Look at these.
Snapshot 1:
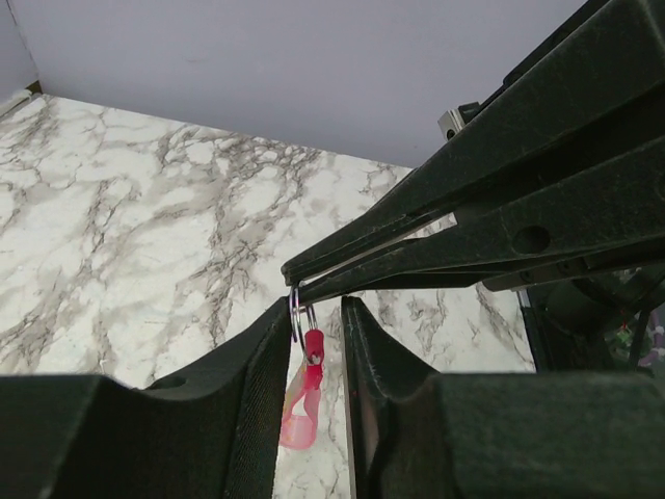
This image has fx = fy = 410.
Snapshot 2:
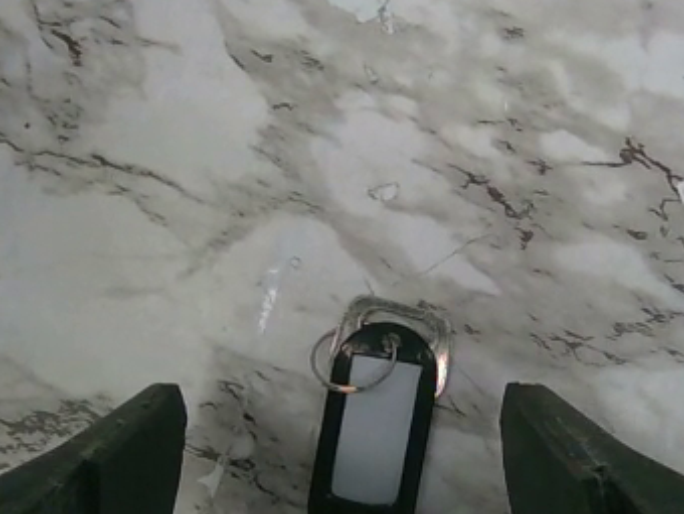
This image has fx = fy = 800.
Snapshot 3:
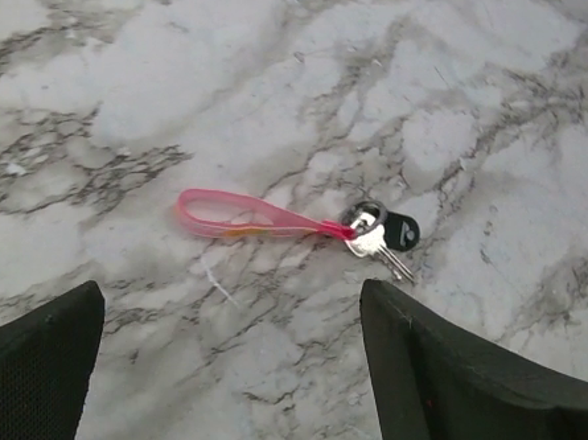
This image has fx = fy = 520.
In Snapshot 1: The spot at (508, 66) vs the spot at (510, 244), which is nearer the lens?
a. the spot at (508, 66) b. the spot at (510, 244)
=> b.
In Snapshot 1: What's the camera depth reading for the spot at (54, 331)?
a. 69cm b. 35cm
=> b.
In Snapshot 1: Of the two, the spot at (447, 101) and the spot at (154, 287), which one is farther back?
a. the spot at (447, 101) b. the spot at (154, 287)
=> a.
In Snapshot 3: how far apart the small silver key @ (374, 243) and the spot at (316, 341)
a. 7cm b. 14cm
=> a.
